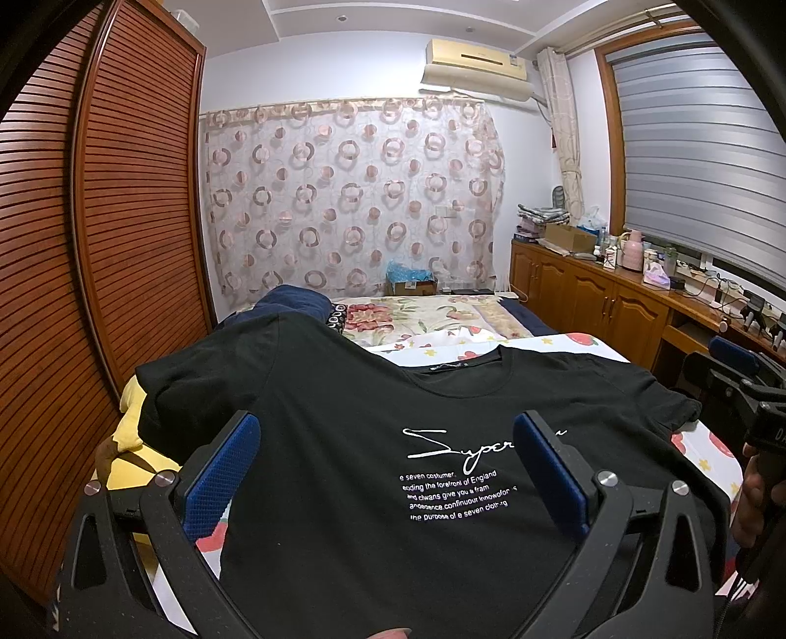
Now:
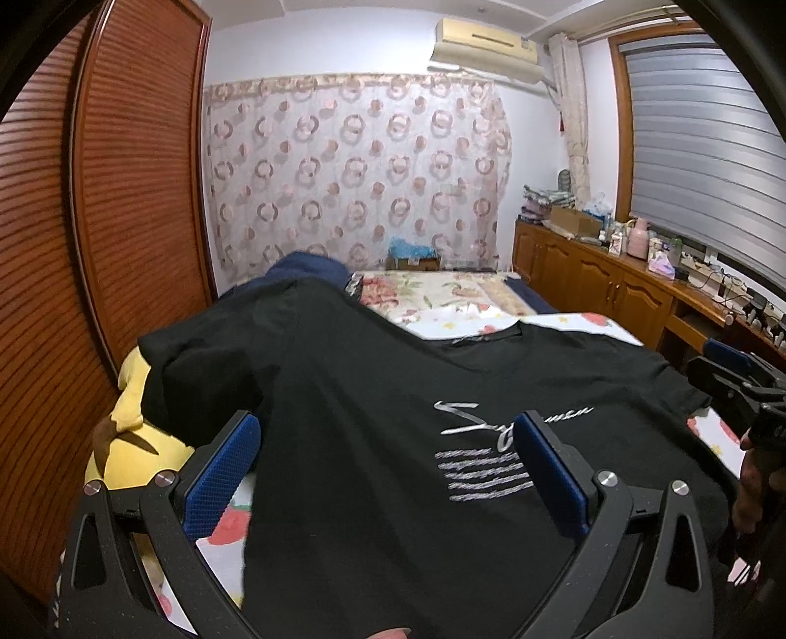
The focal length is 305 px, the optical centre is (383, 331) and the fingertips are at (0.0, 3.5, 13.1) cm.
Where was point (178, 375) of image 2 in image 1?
[170, 403]
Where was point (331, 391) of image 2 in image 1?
[301, 418]
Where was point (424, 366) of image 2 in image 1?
[398, 393]
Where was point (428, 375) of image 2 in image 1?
[401, 402]
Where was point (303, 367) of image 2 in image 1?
[280, 396]
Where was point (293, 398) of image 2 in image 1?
[269, 424]
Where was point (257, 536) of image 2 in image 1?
[233, 543]
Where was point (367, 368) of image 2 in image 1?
[337, 397]
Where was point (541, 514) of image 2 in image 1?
[505, 531]
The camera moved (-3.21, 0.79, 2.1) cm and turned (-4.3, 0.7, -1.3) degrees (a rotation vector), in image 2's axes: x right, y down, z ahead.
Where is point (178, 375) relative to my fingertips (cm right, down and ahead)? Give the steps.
In image 1: (170, 403)
Lens distortion: too large to triangulate
Depth ≈ 19.9 cm
Right of the camera ≈ -16.2 cm
Down from the camera ≈ 3.5 cm
Offset = (right, down, depth) − fingertips = (-16.2, 3.5, 19.9) − (0.0, 3.5, 13.1) = (-16.2, 0.0, 6.8) cm
Between the fingers? no
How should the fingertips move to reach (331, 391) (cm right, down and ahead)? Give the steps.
In image 1: (301, 418)
Lens distortion: too large to triangulate
Depth ≈ 22.0 cm
Right of the camera ≈ -3.8 cm
Down from the camera ≈ 4.5 cm
Offset = (right, down, depth) − fingertips = (-3.8, 4.5, 22.0) − (0.0, 3.5, 13.1) = (-3.8, 1.0, 8.9) cm
Between the fingers? no
